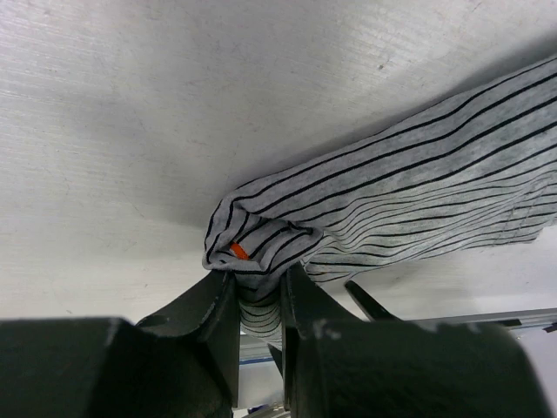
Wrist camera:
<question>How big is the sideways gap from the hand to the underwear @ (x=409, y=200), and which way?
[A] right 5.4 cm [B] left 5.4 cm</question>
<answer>A</answer>
